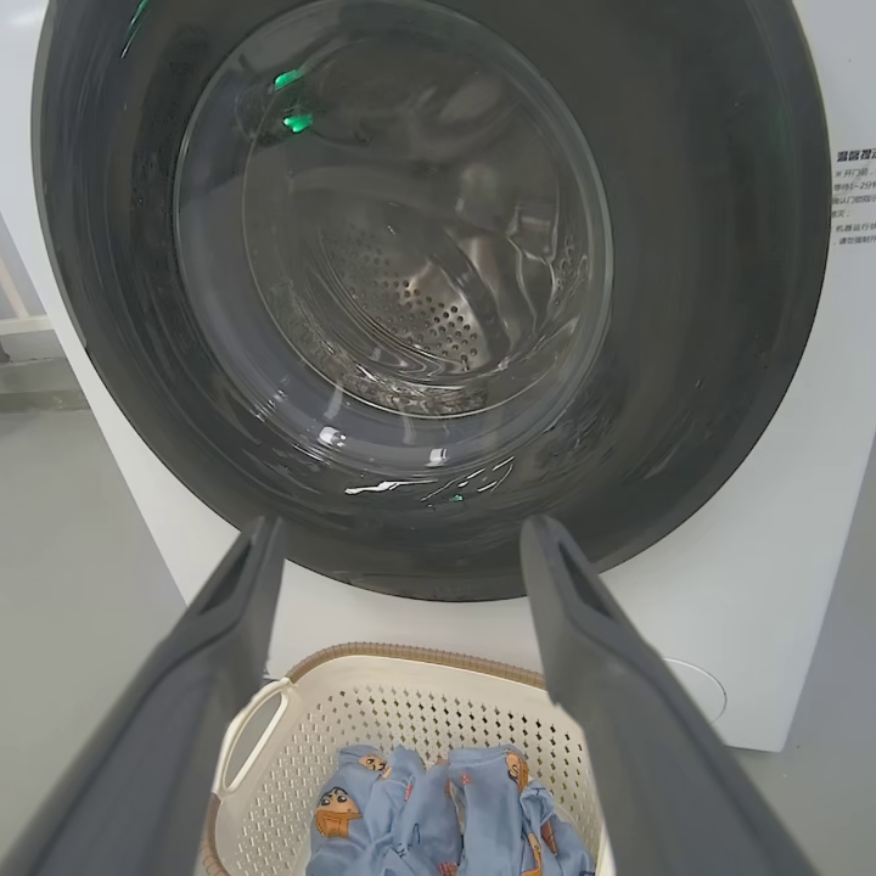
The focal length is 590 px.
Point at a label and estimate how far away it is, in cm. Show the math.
Position in the image: (868, 174)
Edges: (864, 245), (868, 149)
Span in pixels = √((868 − 864)² + (245 − 149)²) = 96 px
True span ≈ 4.3 cm
Depth = focal length × true span / span in pixels = 590 × 4.3 / 96 = 26.4 cm
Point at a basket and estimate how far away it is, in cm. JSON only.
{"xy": [370, 695], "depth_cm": 52.5}
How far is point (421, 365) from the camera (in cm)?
42.0
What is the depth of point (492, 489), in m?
0.39
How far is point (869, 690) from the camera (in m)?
0.52
